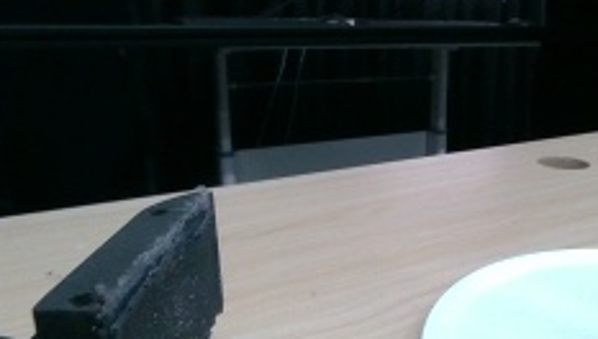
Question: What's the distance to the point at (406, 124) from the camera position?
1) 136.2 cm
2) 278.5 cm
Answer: 1) 136.2 cm

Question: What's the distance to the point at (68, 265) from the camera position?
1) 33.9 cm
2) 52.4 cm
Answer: 1) 33.9 cm

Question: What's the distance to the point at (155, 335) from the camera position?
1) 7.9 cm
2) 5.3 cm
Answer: 1) 7.9 cm

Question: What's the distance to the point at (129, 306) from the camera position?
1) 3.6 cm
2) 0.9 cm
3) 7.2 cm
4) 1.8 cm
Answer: 3) 7.2 cm

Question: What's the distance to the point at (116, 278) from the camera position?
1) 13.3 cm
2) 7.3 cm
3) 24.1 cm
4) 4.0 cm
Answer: 2) 7.3 cm

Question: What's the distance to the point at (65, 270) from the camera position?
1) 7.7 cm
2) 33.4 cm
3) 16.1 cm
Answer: 2) 33.4 cm

